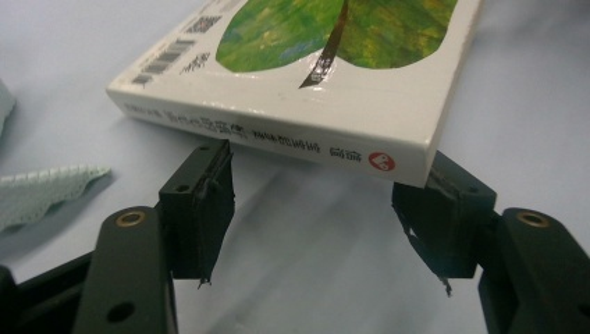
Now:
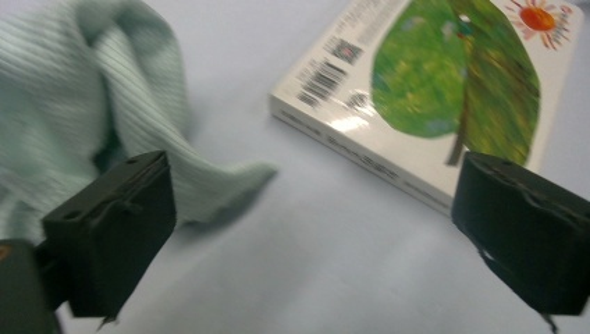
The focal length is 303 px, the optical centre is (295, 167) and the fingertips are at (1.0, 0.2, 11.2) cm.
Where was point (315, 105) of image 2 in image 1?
[147, 82]
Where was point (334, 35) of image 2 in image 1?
[196, 16]
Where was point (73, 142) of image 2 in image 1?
out of view
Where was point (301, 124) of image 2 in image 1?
[143, 112]
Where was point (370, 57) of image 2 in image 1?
[230, 18]
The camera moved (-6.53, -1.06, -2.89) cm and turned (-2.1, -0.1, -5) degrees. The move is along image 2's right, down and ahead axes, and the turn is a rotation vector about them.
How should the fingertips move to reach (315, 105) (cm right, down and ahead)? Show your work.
Match in image 1: (147, 82)
Lens distortion: small
Corrected for the turn = (147, 82) rotated by (2.1, 0.1, 5) degrees = (154, 57)
Disparity in x = 154 - 315 = -161 px
Pixels from centre = 154 - 295 = -141 px
Depth = (focal length × move right - pixels from centre × move ahead) / disparity = (303 × (-6.53) - (-141) × (-2.89)) / (-161) = (-1978.59 - 407.49) / (-161) = -2386.08 / (-161) = 14.8 cm
Right of the camera = (x - centre x) × depth / focal length = (315 - 295) × 14.8 / 303 = 1.0 cm
Down from the camera = (y - centre y) × depth / focal length = (105 - 167) × 14.8 / 303 = -3.0 cm
Offset = (right, down, depth) - fingertips = (1.0, -3.0, 14.8) - (1.0, 0.2, 11.2) = (0.0, -3.2, 3.6) cm
Between the fingers? no
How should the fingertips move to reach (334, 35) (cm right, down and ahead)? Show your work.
Match in image 1: (196, 16)
Lens distortion: small
Corrected for the turn = (196, 16) rotated by (2.1, 0.1, 5) degrees = (209, -6)
Disparity in x = 209 - 334 = -125 px
Pixels from centre = 209 - 295 = -86 px
Depth = (focal length × move right - pixels from centre × move ahead) / disparity = (303 × (-6.53) - (-86) × (-2.89)) / (-125) = (-1978.59 - 248.54) / (-125) = -2227.13 / (-125) = 17.8 cm
Right of the camera = (x - centre x) × depth / focal length = (334 - 295) × 17.8 / 303 = 2.3 cm
Down from the camera = (y - centre y) × depth / focal length = (35 - 167) × 17.8 / 303 = -7.8 cm
Offset = (right, down, depth) - fingertips = (2.3, -7.8, 17.8) - (1.0, 0.2, 11.2) = (1.3, -8.0, 6.6) cm
Between the fingers? no
